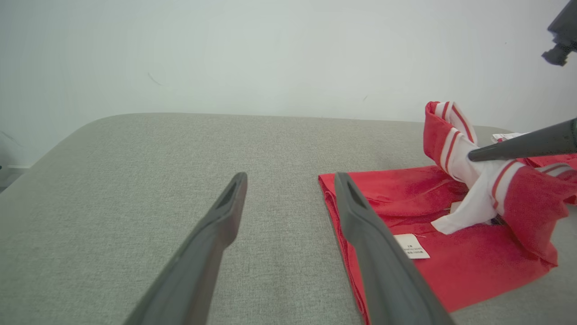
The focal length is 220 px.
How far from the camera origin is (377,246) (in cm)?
6.8

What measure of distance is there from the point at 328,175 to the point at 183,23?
0.478 meters

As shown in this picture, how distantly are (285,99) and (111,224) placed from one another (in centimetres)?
49.1

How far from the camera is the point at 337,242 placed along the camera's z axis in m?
0.222

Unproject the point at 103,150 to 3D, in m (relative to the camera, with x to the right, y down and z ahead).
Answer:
(-0.272, -0.008, 0.315)

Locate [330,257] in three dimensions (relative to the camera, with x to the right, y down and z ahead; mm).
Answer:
(41, 97, 209)

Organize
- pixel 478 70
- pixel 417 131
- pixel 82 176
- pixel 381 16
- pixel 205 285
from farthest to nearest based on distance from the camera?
1. pixel 478 70
2. pixel 381 16
3. pixel 417 131
4. pixel 82 176
5. pixel 205 285

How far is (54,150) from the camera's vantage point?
0.327 m

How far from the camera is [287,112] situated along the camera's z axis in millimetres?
638

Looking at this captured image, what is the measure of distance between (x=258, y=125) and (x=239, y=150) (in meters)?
0.097

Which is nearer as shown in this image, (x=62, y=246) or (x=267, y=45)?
(x=62, y=246)

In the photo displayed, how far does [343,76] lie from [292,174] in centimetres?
41.5

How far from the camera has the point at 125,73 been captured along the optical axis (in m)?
0.528

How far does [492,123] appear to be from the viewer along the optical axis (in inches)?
29.79

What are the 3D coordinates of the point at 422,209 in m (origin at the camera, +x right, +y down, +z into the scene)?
(0.152, 0.061, 0.245)

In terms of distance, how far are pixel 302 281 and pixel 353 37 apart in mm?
558

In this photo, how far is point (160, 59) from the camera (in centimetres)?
52.2

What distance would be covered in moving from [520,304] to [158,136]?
1.621ft

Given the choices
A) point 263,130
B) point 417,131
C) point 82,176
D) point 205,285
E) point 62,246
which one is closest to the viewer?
point 205,285

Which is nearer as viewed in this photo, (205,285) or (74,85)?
(205,285)

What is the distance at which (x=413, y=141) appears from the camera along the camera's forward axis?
409 millimetres

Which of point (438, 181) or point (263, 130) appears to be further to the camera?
point (263, 130)

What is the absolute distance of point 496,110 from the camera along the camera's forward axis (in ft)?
2.374
